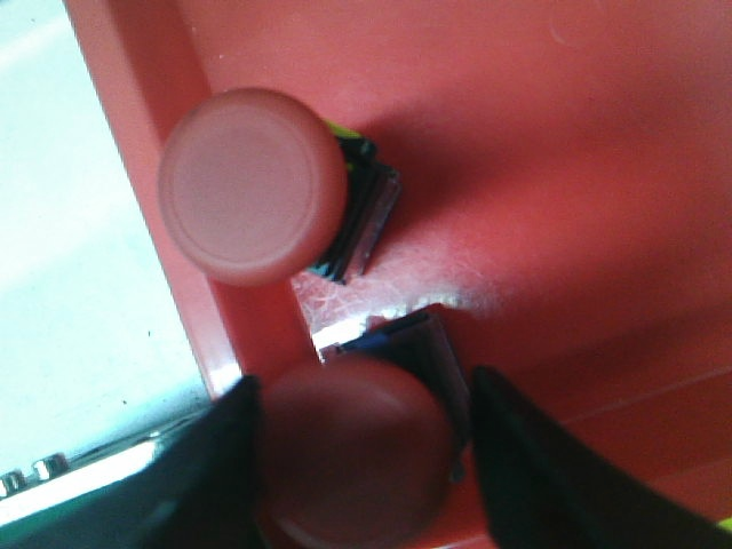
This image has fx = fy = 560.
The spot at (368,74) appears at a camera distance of 18.0 centimeters.
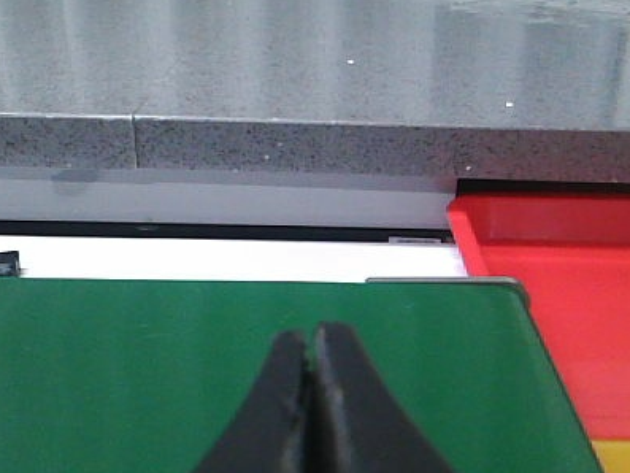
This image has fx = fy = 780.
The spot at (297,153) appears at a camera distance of 52.7 centimeters.
